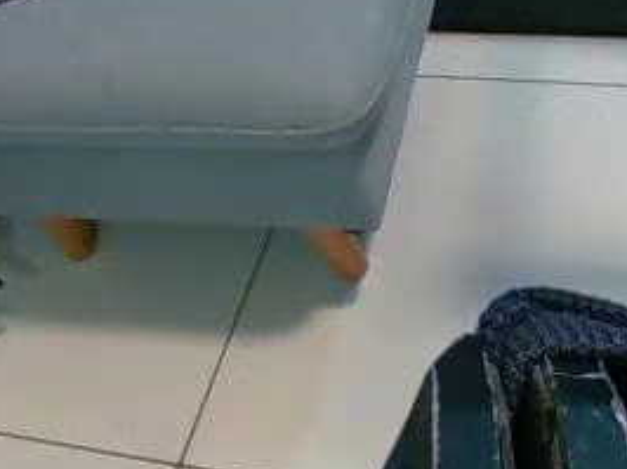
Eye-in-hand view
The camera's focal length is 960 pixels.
Please verify whether the lens is less than 200 centimeters from the point at (97,425). Yes or no?

Yes

Tell me if the point at (3,258) is beyond 50 centimeters from the camera. Yes or no?

Yes

Can you tell me which is farther away, the point at (288,147) or the point at (302,385)?

The point at (302,385), by depth.

